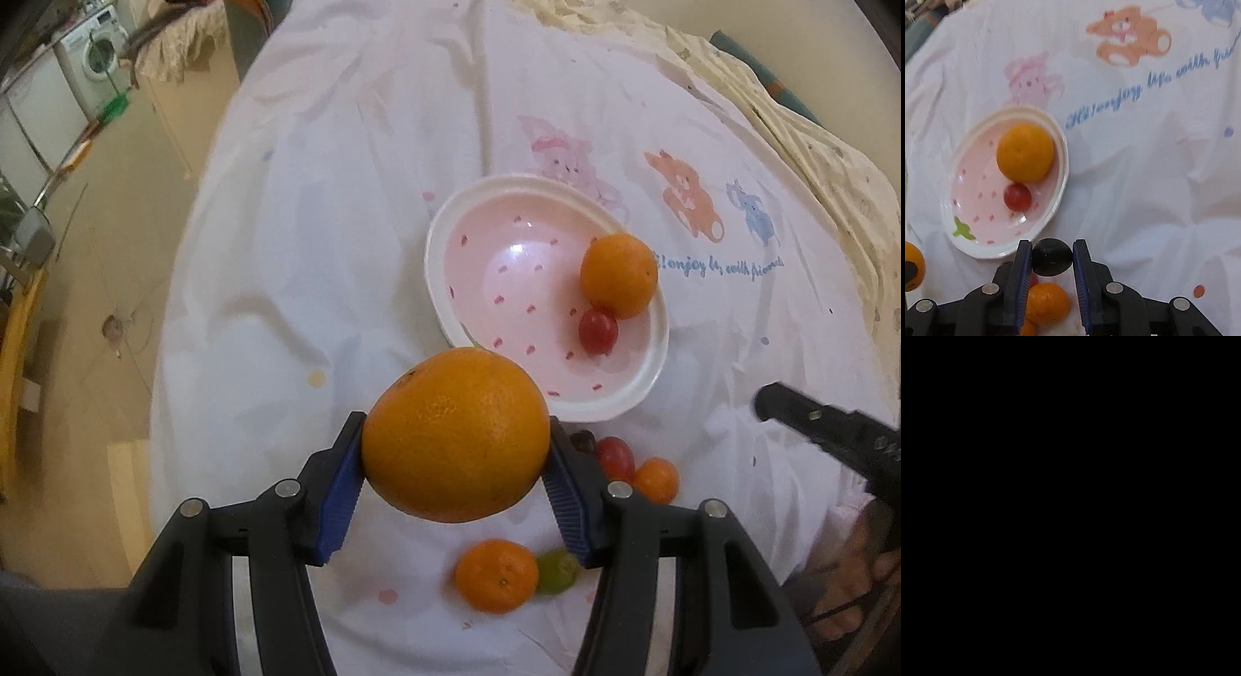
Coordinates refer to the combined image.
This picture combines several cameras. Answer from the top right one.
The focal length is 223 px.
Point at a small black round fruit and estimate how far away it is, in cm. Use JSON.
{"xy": [1052, 257], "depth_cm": 11.9}
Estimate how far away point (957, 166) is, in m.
0.312
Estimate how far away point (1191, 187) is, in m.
0.161
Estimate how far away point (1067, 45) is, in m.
0.291
